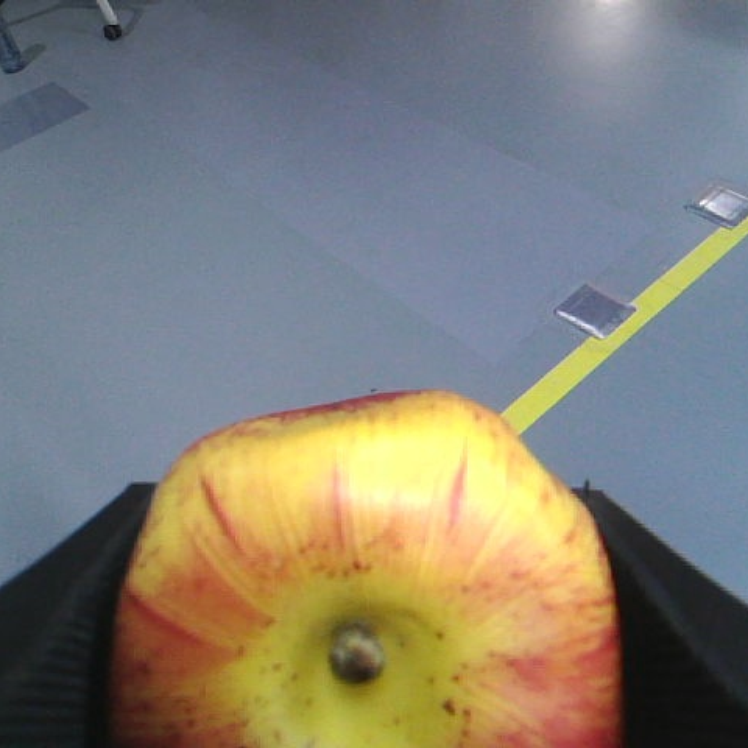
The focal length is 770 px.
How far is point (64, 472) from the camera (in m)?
1.42
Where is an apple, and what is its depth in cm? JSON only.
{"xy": [362, 572], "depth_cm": 8.9}
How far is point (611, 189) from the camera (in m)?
1.83
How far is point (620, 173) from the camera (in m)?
1.87
